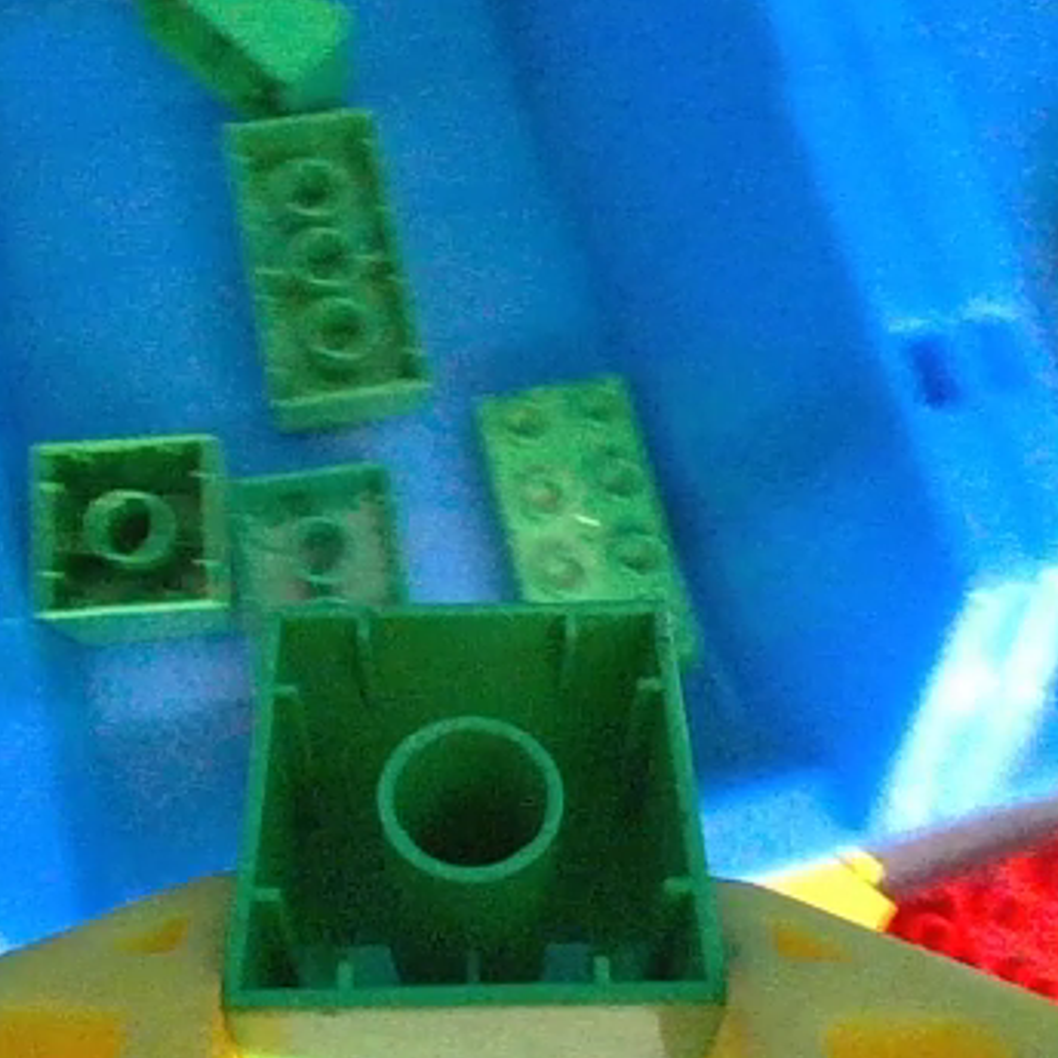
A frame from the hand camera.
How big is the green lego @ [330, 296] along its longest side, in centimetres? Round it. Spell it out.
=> Seven centimetres.
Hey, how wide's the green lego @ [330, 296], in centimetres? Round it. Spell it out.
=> Three centimetres.
